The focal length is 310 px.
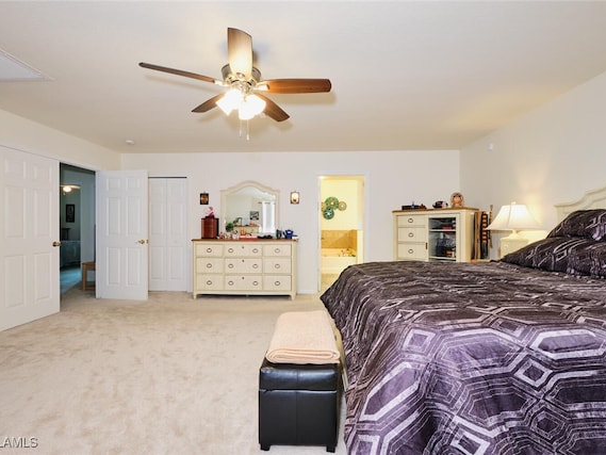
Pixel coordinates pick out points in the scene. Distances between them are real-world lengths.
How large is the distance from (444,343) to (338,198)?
6.74m

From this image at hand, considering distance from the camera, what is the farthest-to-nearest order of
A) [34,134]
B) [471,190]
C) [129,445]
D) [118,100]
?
[471,190] → [34,134] → [118,100] → [129,445]

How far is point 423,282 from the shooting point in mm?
1728

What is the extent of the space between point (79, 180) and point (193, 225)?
113 inches

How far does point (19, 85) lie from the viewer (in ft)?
8.80

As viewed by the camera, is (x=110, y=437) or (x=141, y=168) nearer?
(x=110, y=437)

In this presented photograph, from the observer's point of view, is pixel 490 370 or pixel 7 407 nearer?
pixel 490 370

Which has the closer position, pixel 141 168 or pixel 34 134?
pixel 34 134

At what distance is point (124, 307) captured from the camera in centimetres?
417

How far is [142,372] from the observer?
2.29 metres

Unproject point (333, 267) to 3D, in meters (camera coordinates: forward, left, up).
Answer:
(6.86, -0.70, -0.91)

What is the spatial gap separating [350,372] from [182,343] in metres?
1.97

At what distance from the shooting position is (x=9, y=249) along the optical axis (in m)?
3.37

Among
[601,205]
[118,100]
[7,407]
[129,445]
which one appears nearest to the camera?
[129,445]

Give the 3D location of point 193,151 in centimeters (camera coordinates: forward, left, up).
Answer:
(512, 183, 127)

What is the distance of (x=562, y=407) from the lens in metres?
0.98

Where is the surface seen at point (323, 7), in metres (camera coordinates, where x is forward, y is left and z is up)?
(1.72, -0.11, 1.23)

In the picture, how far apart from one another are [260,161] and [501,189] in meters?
3.52

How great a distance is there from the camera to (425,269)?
2290 mm

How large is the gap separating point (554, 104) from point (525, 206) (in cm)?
102

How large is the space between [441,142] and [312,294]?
10.1ft

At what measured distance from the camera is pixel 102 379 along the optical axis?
2184mm

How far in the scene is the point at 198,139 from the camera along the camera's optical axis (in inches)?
171
